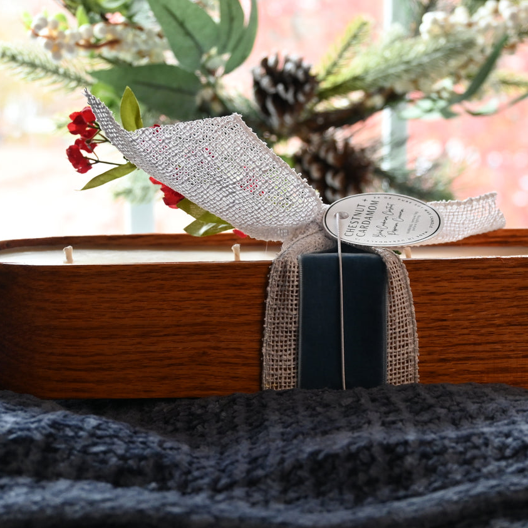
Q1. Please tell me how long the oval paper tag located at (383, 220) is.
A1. 2.3 inches.

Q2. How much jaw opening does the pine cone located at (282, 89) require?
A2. 1.7 inches.

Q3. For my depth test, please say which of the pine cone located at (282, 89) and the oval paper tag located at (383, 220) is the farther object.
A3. The pine cone.

